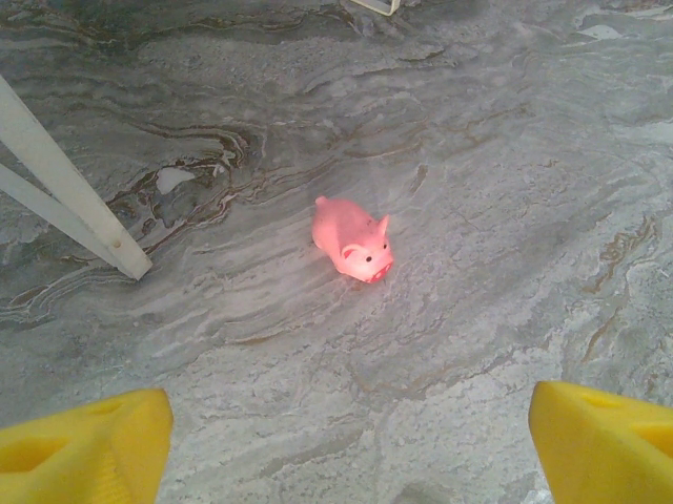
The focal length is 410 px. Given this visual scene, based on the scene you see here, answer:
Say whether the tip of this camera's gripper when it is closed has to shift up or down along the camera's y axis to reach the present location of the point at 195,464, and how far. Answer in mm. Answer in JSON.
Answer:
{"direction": "down", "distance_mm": 55}

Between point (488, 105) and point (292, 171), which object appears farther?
point (488, 105)

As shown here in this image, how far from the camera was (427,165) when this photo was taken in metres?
0.261

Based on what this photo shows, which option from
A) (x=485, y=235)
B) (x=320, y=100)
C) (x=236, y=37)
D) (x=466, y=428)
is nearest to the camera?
(x=466, y=428)

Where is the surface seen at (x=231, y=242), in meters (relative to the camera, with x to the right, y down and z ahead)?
(-0.060, -0.006, 0.226)

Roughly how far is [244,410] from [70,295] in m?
0.107

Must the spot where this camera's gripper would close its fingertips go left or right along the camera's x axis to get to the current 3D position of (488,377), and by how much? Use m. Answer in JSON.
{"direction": "right", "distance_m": 0.070}

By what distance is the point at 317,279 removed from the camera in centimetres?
21.8

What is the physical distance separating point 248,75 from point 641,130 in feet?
0.925

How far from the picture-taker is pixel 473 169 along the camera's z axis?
0.262m

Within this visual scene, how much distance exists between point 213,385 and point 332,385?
0.055 metres

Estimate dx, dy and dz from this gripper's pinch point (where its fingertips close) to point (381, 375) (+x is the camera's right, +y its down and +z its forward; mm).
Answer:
(18, 24, 104)

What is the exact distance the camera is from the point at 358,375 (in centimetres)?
19.6

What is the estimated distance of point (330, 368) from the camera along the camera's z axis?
0.197 metres

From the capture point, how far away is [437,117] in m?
0.283

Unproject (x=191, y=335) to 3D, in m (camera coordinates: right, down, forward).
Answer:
(-0.073, 0.040, 0.200)

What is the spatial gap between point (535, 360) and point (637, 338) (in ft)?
0.196

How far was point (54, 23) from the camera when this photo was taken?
305 millimetres

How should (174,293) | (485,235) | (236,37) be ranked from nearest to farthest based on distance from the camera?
(174,293) < (485,235) < (236,37)

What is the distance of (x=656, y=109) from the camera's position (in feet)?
0.989

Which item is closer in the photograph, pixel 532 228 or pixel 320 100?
pixel 532 228

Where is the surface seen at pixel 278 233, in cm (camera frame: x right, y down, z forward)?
(-3.5, -1.1, 23.1)

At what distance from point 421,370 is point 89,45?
1.045ft

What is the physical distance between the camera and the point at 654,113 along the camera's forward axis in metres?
0.299

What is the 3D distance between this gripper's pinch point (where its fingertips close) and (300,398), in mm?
104

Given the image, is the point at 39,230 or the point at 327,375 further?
the point at 39,230

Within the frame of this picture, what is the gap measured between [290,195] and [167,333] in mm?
101
